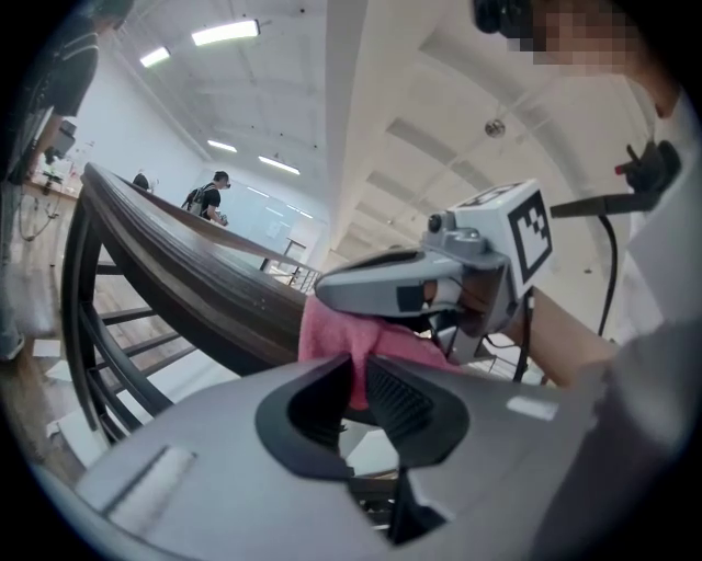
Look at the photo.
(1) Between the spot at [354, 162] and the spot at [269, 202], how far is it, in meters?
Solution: About 3.528 meters
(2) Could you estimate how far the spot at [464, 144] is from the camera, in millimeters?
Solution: About 1867 millimeters
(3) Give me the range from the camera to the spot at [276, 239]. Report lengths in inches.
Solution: About 169.3 inches
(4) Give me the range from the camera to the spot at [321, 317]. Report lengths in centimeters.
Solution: About 11.8 centimeters
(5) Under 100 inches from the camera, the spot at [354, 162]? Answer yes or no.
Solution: Yes
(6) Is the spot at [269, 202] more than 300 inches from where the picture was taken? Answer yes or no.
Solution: No
